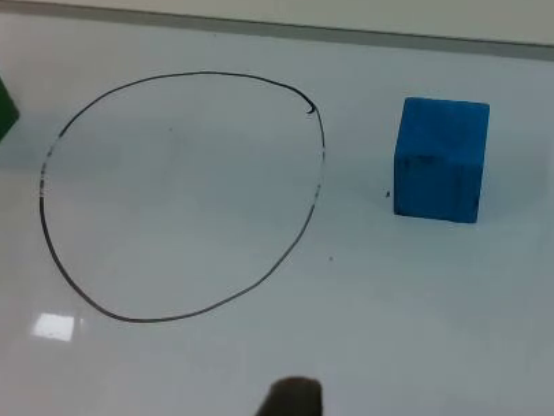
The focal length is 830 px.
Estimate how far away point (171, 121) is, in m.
0.55
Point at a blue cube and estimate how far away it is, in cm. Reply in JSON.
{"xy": [441, 160], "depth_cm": 44.1}
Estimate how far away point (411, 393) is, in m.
0.41
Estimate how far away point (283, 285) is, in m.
0.46
